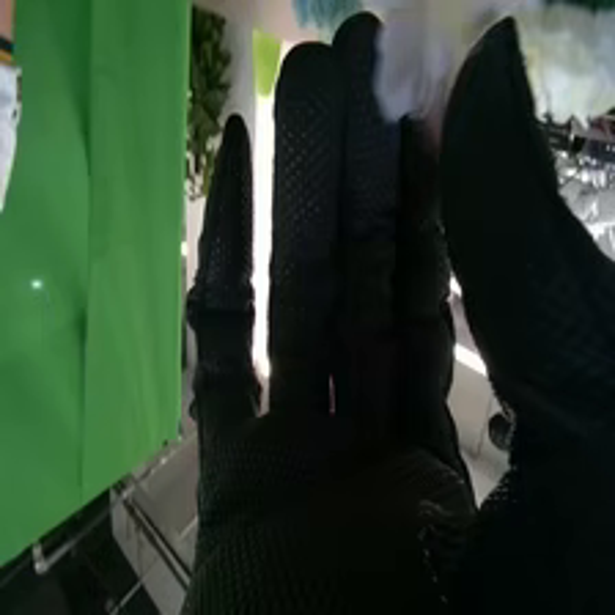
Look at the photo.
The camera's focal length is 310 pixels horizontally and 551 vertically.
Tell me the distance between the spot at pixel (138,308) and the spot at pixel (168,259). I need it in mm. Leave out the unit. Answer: 154
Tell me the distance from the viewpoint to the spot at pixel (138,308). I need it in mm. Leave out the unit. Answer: 1178
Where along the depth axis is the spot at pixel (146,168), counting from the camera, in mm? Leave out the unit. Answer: 1105
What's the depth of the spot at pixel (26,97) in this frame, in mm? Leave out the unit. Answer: 845
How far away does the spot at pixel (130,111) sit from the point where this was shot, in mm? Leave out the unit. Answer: 1032
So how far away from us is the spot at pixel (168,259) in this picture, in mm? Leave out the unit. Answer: 1234
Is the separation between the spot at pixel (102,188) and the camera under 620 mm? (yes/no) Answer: No.
